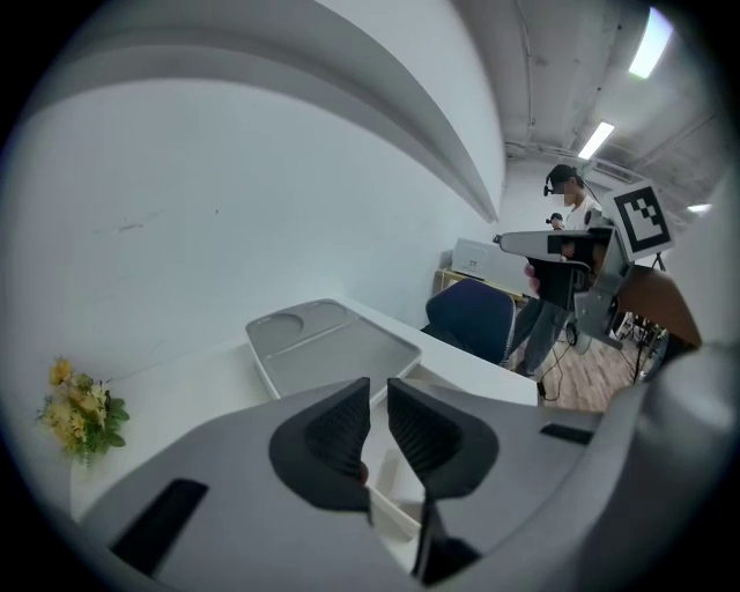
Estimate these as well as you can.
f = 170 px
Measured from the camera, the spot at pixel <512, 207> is 3102 mm away.
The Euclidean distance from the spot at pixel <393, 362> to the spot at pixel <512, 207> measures 4783 mm.
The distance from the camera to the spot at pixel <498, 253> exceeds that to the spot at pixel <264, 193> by 651 mm.
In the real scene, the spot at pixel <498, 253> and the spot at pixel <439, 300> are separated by 565 mm, point to point.
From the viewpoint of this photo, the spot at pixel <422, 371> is 248 mm away.
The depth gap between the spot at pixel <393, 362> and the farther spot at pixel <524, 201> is 2638 mm.
